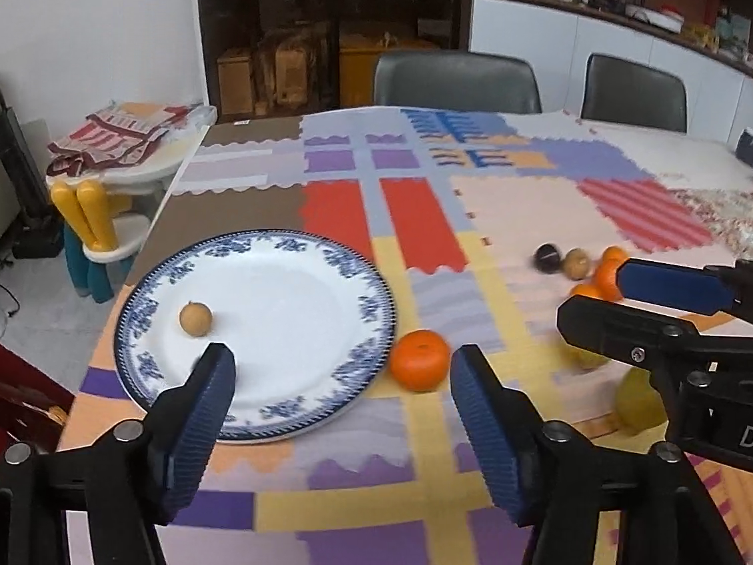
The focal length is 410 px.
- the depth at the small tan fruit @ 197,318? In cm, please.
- 27.5 centimetres.
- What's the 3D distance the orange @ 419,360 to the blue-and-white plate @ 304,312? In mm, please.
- 107 millimetres.
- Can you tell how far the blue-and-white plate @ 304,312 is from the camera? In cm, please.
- 31.7 centimetres.
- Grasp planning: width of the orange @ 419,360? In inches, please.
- 1.6 inches.
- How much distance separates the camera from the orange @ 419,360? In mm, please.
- 245 millimetres.
